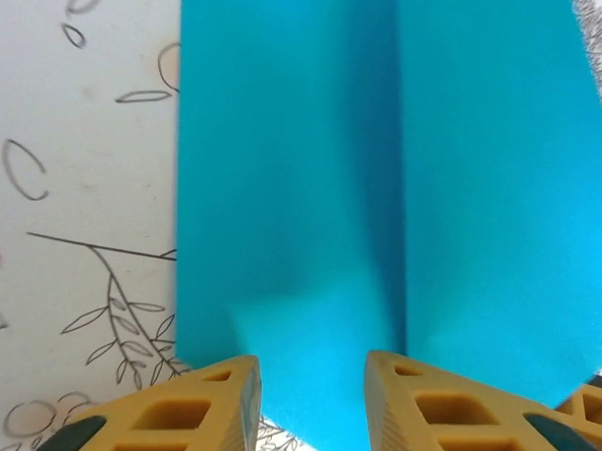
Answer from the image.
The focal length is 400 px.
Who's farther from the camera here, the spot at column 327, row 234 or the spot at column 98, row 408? The spot at column 327, row 234
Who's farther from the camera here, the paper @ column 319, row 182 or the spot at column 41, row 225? The paper @ column 319, row 182
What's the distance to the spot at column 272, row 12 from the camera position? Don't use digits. Eight centimetres
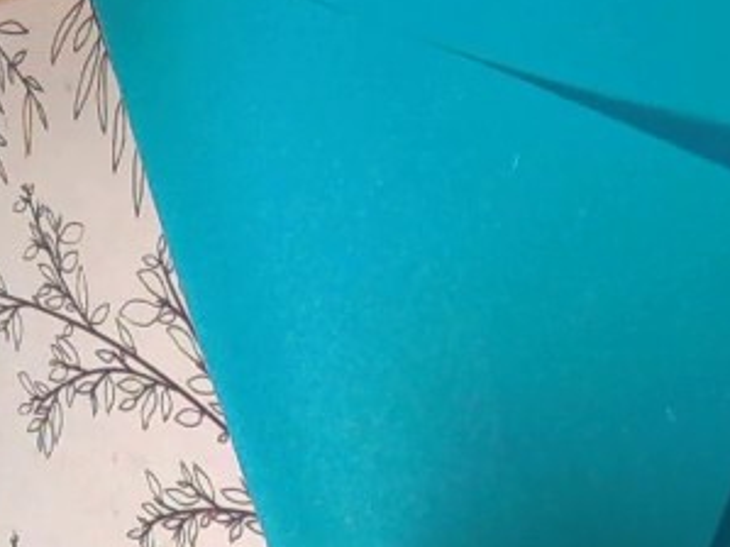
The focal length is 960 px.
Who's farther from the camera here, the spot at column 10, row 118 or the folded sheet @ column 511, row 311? The spot at column 10, row 118
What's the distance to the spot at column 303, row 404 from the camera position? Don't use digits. Ten centimetres
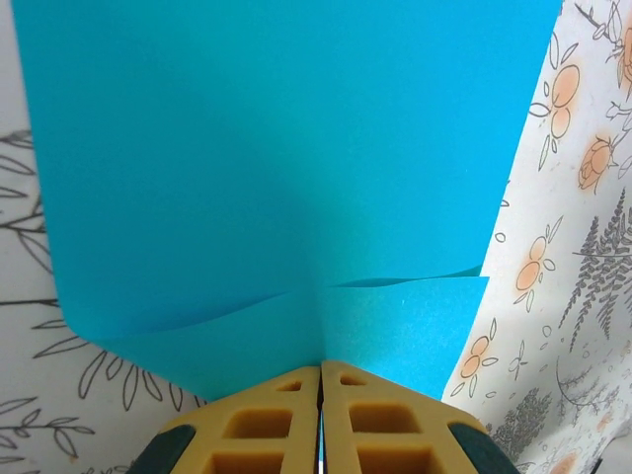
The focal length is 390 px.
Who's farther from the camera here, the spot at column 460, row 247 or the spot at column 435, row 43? The spot at column 460, row 247
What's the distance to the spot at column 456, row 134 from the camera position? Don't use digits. Nine centimetres
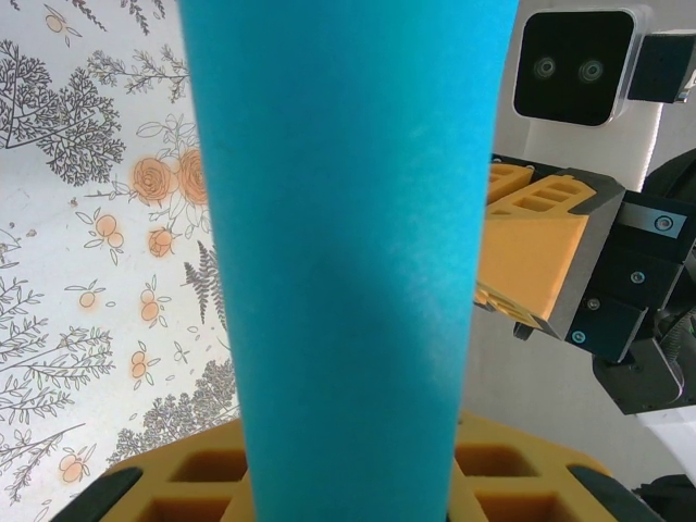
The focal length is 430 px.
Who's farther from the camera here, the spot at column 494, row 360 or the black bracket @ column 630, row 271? The spot at column 494, row 360
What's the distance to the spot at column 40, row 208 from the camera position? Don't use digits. Twenty-one centimetres
